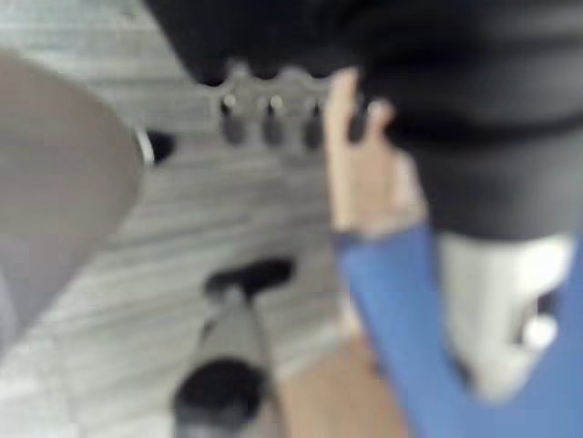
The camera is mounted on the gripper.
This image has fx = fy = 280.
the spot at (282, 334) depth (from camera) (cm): 78
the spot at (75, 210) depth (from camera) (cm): 15
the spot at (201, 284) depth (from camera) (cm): 67
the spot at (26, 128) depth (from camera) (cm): 13
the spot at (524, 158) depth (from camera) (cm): 8
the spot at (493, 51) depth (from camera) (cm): 6
